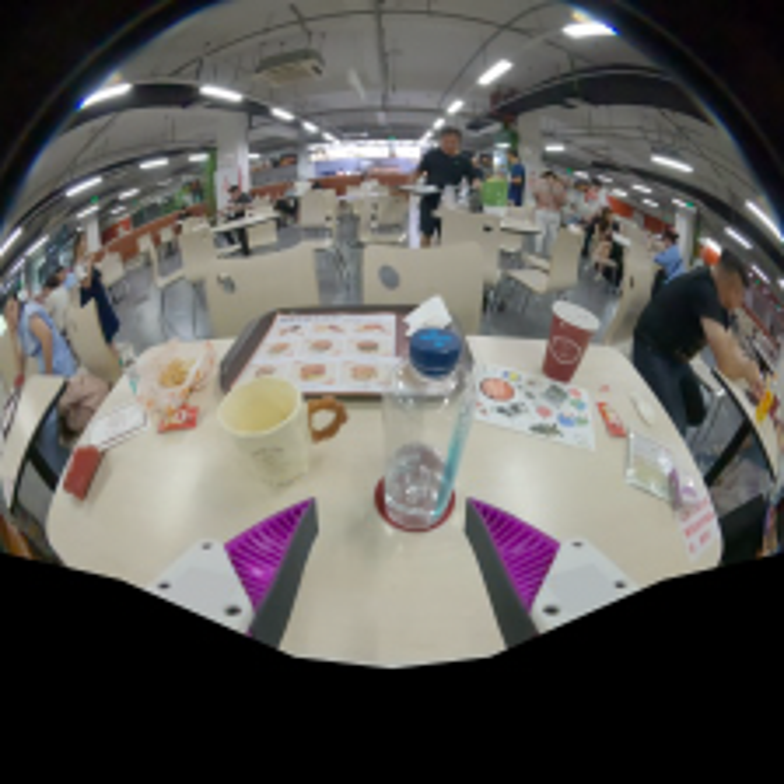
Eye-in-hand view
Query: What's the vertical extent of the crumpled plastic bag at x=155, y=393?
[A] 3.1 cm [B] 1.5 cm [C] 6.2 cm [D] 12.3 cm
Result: C
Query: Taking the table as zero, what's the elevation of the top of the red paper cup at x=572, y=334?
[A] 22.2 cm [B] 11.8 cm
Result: B
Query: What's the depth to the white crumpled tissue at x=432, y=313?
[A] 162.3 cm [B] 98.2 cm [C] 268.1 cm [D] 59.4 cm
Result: D
